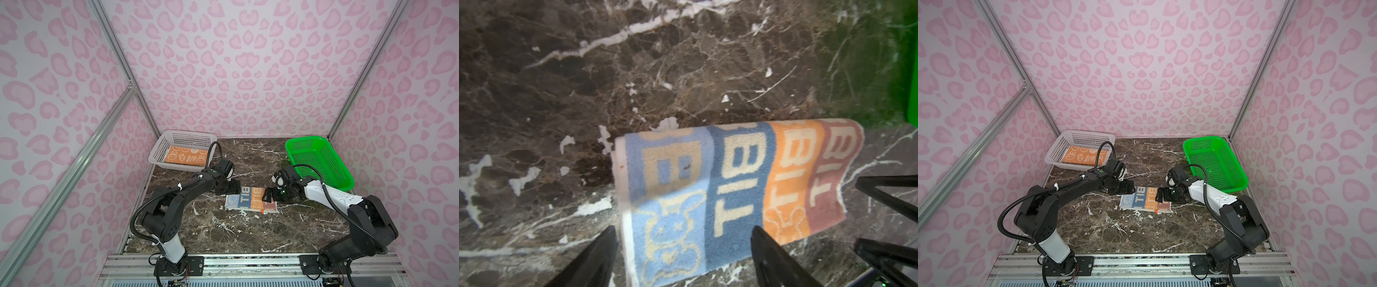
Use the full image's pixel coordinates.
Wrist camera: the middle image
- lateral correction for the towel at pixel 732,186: 4.4 cm to the right
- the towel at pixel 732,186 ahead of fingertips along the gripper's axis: 4.5 cm
